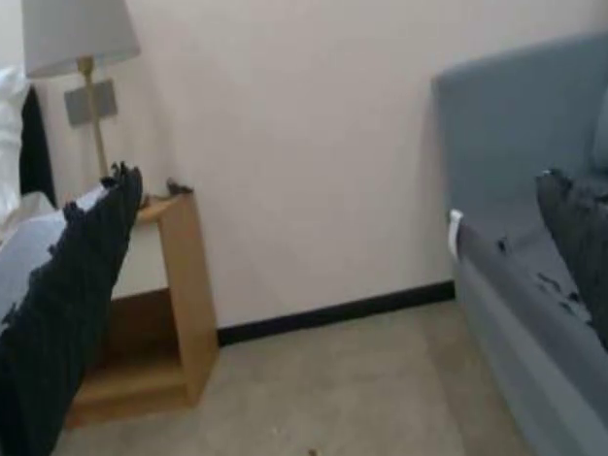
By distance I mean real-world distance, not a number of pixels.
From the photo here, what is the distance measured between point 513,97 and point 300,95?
0.650m

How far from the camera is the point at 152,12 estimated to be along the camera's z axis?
1.541 metres

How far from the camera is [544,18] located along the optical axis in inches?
57.57

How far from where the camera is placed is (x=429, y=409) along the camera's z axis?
1.147 meters

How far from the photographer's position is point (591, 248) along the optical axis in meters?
0.100

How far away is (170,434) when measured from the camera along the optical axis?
1.289 metres

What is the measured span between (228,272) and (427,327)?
67.9 centimetres

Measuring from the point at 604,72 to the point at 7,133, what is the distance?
5.864 ft

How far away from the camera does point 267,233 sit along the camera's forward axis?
5.343 feet

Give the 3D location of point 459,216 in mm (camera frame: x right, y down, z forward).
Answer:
(398, -23, 1211)

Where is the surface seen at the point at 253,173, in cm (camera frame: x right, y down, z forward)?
(-17.4, -14.2, 160.3)

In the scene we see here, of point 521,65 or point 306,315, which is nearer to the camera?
point 521,65

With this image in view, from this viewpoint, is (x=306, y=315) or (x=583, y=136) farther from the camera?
(x=306, y=315)

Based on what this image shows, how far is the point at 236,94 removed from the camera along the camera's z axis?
61.72 inches

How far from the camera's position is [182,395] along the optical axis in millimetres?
1392

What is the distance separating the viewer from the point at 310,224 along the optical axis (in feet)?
5.297

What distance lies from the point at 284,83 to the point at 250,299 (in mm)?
572

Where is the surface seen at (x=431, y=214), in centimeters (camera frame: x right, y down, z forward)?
(42.6, -3.5, 158.2)

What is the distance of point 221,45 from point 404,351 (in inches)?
36.80

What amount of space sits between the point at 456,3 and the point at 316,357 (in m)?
0.950
